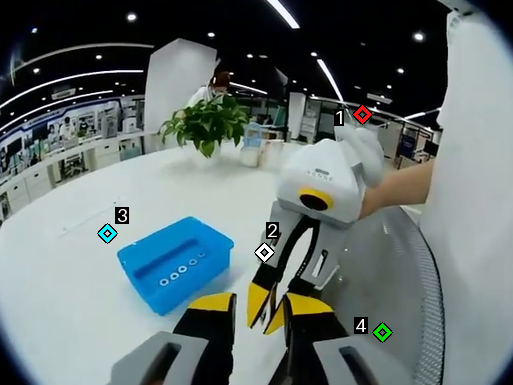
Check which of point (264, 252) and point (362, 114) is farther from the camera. Point (362, 114)
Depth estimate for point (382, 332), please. 13.5 centimetres
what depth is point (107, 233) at 33.2 centimetres
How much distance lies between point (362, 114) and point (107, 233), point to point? 581.0 centimetres
